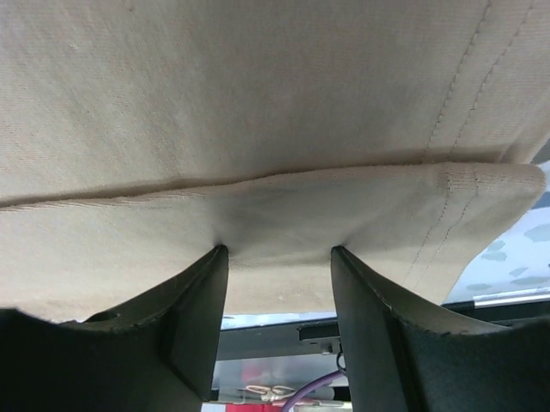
What distance separates the spot at (x=157, y=205) from the camera?
a. 2.2 in
b. 4.6 in
b
What distance separates the spot at (x=240, y=307) from the camera?
a. 15.6 in
b. 8.4 in
b
What distance separates the spot at (x=509, y=288) from the camera?
a. 1.1 in
b. 7.9 in
c. 2.2 in
d. 4.2 in
b
What distance separates the spot at (x=95, y=206) from the camera?
a. 4.7 in
b. 2.3 in
a
